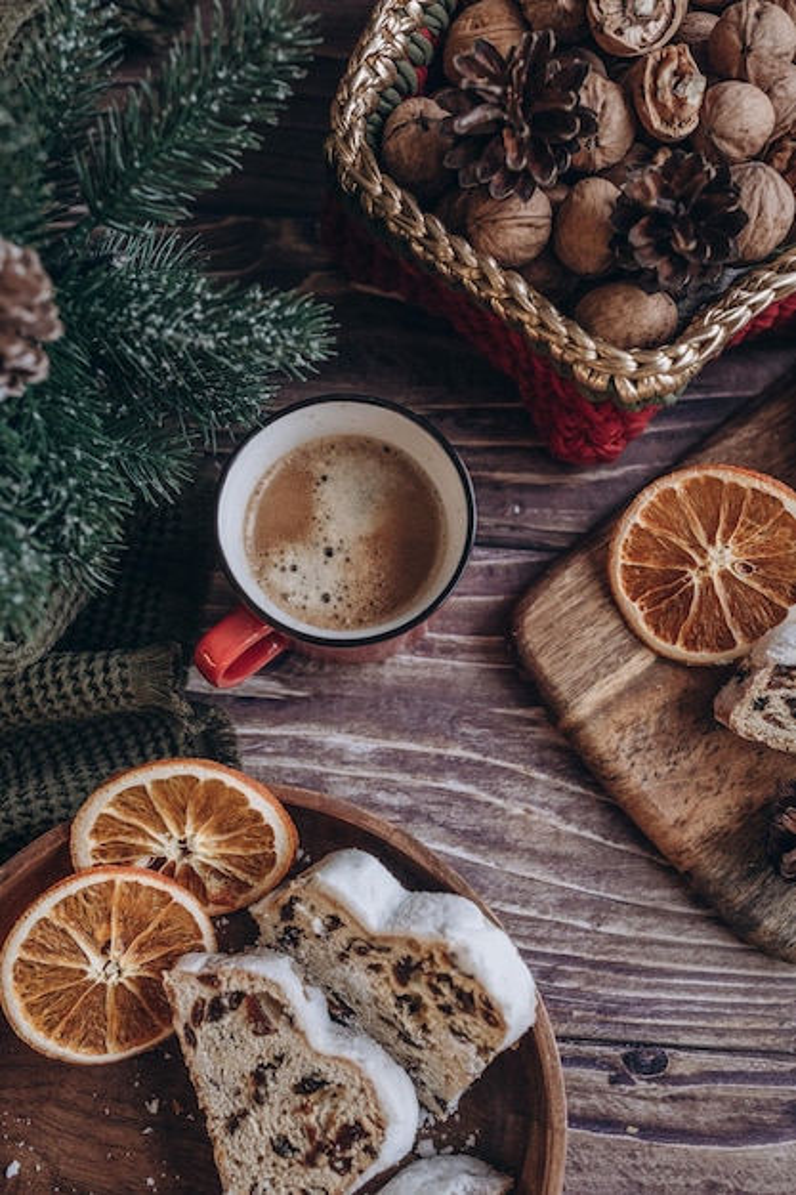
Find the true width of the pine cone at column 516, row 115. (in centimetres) 5.1
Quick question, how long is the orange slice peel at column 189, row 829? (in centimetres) 7.0
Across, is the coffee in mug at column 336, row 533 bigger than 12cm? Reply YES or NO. NO
